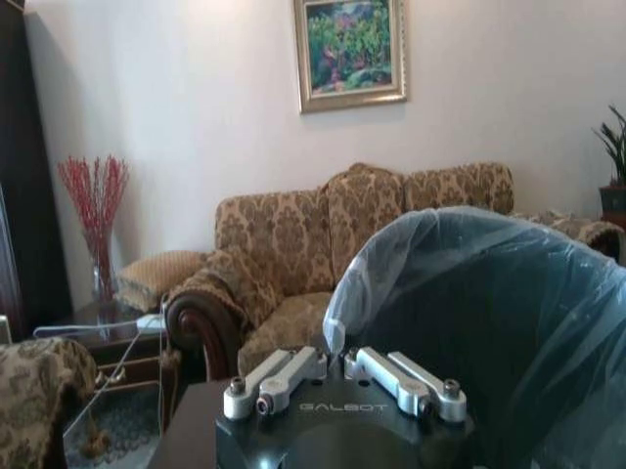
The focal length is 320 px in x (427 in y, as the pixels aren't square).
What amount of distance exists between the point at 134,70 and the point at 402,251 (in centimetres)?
255.7

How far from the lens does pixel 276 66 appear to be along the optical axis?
2298 millimetres

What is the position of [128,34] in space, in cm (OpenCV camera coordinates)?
(-130.6, -106.0, 221.5)

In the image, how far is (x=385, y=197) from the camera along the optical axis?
7.002 feet

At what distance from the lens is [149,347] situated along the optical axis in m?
1.575

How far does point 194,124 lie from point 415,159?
164.7 centimetres

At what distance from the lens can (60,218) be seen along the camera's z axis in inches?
89.84

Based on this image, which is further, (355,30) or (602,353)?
(355,30)

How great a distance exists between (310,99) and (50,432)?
1.977 meters

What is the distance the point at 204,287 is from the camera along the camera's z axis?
1.537m

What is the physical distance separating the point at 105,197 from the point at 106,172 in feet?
0.490

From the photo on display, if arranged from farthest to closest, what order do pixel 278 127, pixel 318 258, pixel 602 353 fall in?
pixel 278 127
pixel 318 258
pixel 602 353

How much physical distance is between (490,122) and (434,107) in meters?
0.450

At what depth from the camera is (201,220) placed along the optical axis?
92.30 inches

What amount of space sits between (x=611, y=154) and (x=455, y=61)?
1268mm

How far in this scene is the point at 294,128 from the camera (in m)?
2.344

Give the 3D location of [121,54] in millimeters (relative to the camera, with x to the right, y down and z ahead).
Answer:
(-1358, -961, 2223)

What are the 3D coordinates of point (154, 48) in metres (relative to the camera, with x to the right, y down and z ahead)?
(-1.137, -0.995, 2.233)

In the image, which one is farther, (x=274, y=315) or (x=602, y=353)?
(x=274, y=315)

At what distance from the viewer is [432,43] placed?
236.2cm

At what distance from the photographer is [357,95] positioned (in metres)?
2.347

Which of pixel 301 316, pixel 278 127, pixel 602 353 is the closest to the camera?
pixel 602 353

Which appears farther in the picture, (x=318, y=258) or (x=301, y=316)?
(x=318, y=258)
